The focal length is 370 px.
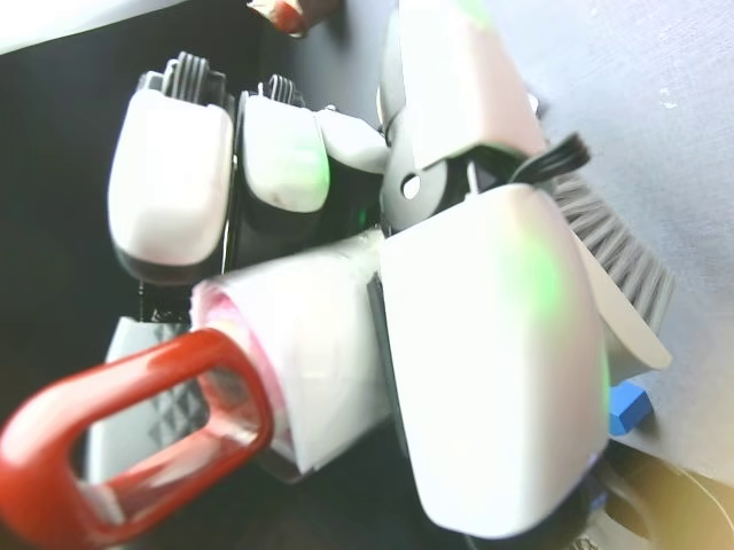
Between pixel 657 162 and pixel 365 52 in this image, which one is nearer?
pixel 657 162

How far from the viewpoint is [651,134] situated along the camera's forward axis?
20.3cm

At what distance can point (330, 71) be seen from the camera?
510 mm

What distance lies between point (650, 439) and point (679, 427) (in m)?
0.040

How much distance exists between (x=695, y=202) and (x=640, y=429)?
229mm

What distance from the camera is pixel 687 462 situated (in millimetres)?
296

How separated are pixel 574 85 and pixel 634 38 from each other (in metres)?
0.042

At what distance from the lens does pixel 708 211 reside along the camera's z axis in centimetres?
19.8

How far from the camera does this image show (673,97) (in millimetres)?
185

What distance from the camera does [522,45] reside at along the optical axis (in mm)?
243

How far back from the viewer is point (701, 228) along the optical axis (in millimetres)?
205

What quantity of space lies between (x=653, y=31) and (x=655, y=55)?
0.039ft

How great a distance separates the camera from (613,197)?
9.55 inches

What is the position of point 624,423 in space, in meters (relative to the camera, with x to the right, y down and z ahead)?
(0.209, 0.114, 0.289)

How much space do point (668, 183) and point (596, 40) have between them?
0.309 feet

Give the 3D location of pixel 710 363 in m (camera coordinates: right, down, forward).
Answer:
(0.234, 0.054, 0.239)

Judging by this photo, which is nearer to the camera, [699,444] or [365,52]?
[699,444]

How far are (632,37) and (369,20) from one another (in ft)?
0.968

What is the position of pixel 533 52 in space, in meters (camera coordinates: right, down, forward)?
(0.111, -0.158, 0.239)

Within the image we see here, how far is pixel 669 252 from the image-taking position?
229 mm
